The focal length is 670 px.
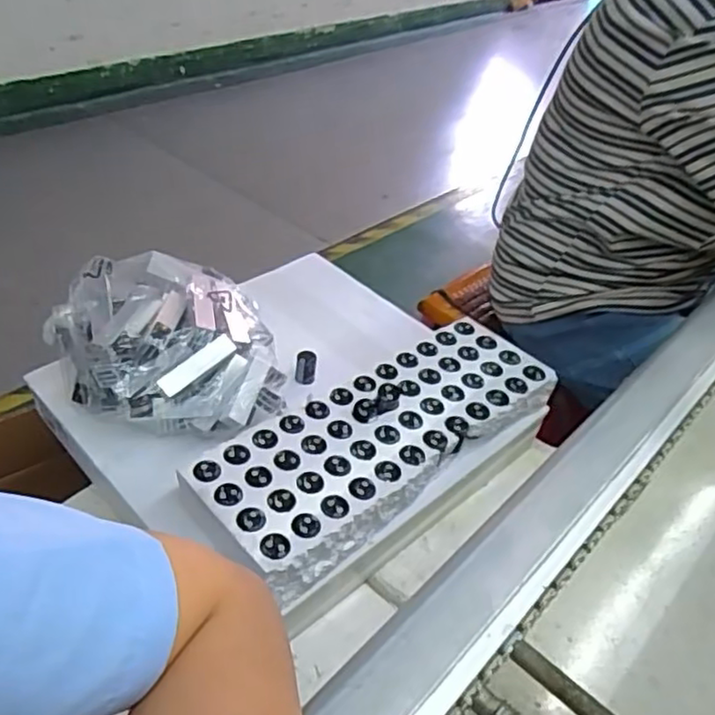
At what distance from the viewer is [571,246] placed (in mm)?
927

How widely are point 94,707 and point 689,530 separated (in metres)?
0.51

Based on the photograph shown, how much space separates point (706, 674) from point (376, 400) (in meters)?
0.34

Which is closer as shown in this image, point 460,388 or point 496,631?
point 496,631

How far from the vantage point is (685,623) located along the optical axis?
0.51 m

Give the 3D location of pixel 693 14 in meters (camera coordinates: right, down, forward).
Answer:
(0.335, -0.344, 0.705)

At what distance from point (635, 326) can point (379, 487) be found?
0.50 m

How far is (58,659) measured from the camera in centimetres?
21.2

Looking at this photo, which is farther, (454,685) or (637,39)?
(637,39)

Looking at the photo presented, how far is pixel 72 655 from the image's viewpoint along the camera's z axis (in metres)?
0.22

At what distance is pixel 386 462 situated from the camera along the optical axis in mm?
604

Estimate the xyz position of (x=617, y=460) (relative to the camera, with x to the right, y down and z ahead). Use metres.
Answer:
(0.173, 0.070, 0.462)

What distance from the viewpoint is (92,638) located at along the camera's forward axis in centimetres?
22.2

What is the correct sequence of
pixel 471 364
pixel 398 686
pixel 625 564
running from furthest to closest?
1. pixel 471 364
2. pixel 625 564
3. pixel 398 686

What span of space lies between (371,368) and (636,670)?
0.36m

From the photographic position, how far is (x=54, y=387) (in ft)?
2.26

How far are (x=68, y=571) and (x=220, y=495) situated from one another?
33.3cm

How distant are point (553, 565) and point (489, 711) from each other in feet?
0.31

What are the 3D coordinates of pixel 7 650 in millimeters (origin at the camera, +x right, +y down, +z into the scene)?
(-108, 90, 197)

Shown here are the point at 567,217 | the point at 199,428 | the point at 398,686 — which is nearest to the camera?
the point at 398,686

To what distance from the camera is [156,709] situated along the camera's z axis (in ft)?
0.80

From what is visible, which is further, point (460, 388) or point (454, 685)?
point (460, 388)

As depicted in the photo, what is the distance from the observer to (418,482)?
612mm
